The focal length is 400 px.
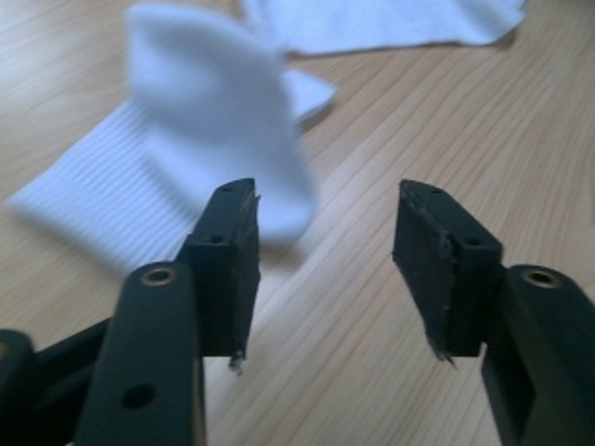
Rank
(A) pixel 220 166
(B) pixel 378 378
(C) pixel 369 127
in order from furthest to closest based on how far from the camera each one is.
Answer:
(C) pixel 369 127
(A) pixel 220 166
(B) pixel 378 378

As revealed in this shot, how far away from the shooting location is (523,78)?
237 mm

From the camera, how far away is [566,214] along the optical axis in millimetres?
192

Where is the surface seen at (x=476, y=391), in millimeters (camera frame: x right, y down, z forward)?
(66, 62, 148)

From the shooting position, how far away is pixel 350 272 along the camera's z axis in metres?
0.164

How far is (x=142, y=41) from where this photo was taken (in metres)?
0.169

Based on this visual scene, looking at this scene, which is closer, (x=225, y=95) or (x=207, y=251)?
(x=207, y=251)

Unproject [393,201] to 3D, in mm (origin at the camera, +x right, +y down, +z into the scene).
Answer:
(44, -10, 184)

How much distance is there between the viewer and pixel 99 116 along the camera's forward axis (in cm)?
19.0

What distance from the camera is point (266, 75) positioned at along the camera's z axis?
0.502ft

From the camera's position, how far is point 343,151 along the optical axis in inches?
7.63

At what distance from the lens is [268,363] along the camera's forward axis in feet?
0.476

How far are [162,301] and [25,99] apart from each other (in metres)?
0.177

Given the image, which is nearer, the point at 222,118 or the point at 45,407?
the point at 45,407

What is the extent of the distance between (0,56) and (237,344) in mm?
211

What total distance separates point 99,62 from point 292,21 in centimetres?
11.0

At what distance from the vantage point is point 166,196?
0.538ft

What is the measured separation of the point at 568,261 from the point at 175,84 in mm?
188

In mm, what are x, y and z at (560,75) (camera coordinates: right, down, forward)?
(161, -91, 244)

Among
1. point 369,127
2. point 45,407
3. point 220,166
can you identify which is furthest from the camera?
point 369,127

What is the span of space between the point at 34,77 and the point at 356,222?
0.173m

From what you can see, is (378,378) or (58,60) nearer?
(378,378)

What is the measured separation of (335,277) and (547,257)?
3.87 inches
